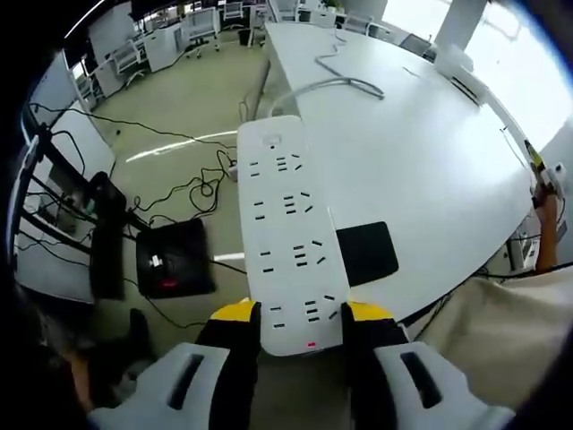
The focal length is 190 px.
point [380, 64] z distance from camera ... 15.2 in
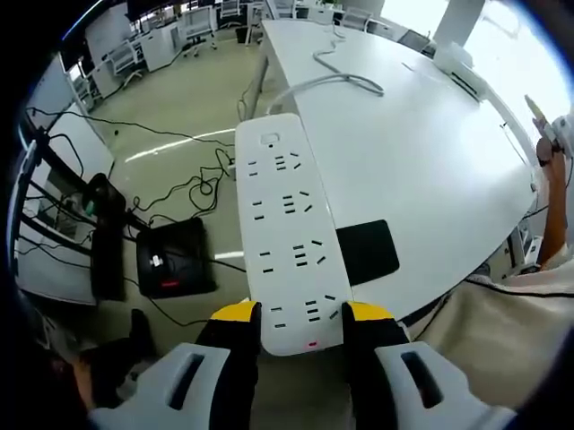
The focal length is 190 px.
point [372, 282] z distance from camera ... 5.8 in
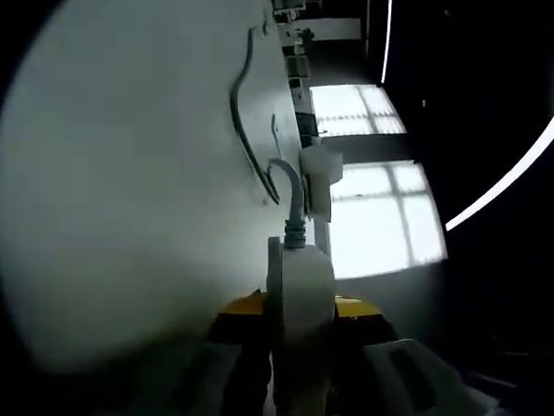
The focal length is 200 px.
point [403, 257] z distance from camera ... 91.3 in
